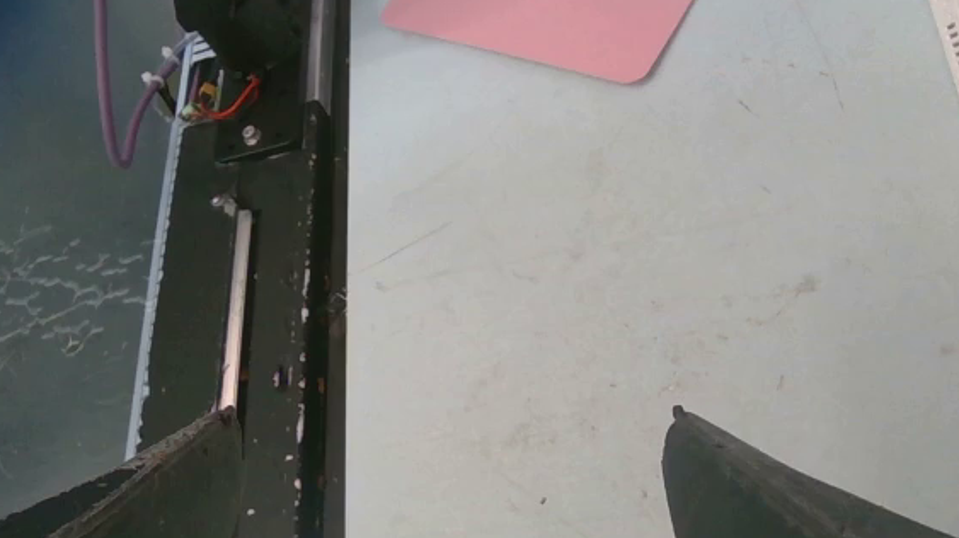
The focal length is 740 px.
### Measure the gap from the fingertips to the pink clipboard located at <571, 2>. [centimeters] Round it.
45 cm.

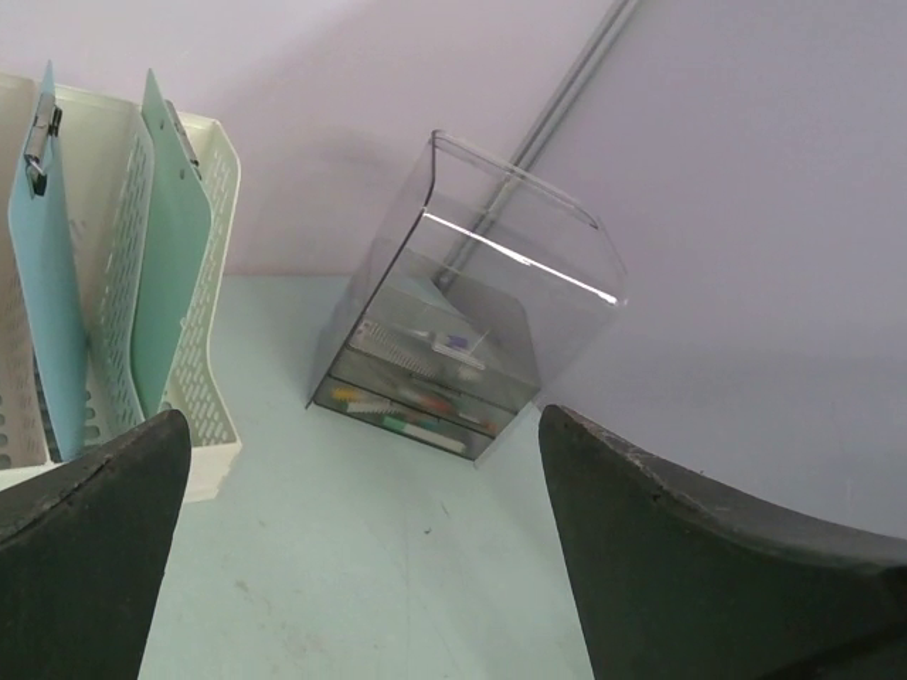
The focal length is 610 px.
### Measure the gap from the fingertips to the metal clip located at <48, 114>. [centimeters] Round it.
39 cm.

